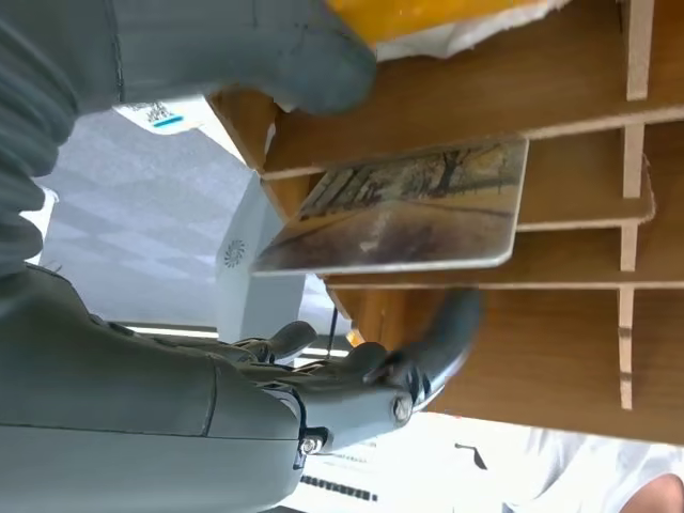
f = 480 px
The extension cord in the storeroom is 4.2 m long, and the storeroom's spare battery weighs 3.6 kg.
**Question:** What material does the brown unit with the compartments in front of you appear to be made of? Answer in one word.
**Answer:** Wood

**Question:** Say which is more distant from the camera: the point at (249,328) or the point at (671,29).
**Answer:** point at (249,328)

**Question:** How far is the point at (495,464) located from the card @ (400,208)? [centimetres] Leave out the unit.
**Answer:** 69.0

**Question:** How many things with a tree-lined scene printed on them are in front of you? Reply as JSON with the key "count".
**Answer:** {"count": 1}

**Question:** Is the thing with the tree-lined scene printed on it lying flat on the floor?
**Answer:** No, it isn't.

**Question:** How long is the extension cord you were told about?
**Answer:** The extension cord is 4.2 m long.

